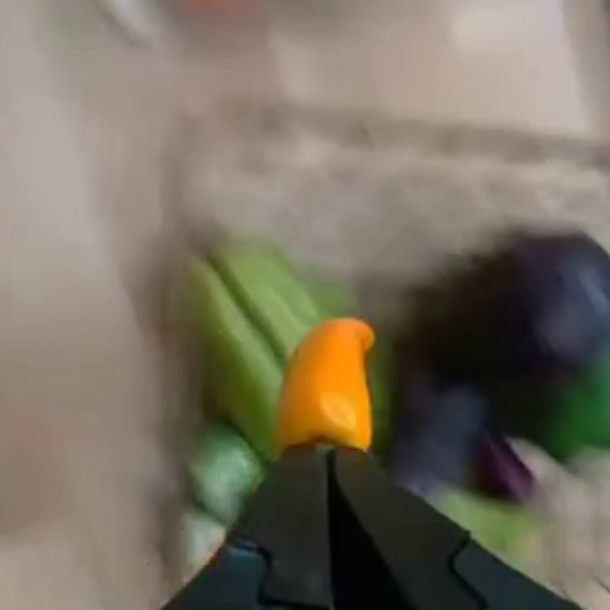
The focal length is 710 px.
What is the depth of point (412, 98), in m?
0.337
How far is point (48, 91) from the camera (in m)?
0.289
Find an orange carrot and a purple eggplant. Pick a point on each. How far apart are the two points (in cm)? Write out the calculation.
Orange carrot: at (322, 384), depth ~ 11.4 cm
Purple eggplant: at (544, 302), depth ~ 24.9 cm
Offset in the image plane ~ 9.6 cm
Depth offset = 24.9 - 11.4 = 13.5 cm
Distance = sqrt(offset in the image plane**2 + depth offset**2) = sqrt(9.6**2 + 13.5**2) = 16.6 cm
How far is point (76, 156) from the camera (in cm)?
29.3
